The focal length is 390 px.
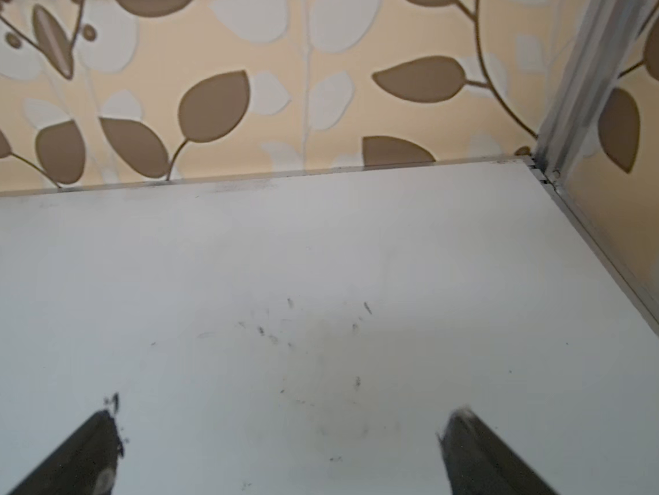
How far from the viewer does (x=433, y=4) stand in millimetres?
410

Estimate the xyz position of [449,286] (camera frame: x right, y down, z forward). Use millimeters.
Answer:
(110, 32, 384)

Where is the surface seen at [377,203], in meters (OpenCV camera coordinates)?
(0.054, -0.050, 0.463)

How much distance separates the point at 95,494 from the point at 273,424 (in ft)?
0.744

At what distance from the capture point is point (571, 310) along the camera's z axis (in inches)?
14.47

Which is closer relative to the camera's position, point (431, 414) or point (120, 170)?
point (431, 414)

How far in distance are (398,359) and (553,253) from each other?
19.5 centimetres

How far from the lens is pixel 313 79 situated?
1.475 ft

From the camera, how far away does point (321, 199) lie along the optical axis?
46.8 centimetres

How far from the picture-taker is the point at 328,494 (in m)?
0.269

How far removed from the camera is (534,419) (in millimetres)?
306

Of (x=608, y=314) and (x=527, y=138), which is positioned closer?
(x=608, y=314)

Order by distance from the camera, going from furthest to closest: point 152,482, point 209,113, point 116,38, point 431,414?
1. point 209,113
2. point 116,38
3. point 431,414
4. point 152,482

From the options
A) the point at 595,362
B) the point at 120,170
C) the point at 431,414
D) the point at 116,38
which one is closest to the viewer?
the point at 431,414

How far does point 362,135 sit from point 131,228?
0.309 m

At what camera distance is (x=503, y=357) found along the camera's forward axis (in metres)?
0.337

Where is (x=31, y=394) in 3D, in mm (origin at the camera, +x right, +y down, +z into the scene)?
(-249, 114, 304)

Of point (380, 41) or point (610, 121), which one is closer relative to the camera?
point (380, 41)

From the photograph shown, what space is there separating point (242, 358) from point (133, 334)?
0.106 meters

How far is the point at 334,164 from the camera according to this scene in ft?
1.738

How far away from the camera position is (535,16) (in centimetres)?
43.0

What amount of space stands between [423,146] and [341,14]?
19.5 cm

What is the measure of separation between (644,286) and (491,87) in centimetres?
25.5
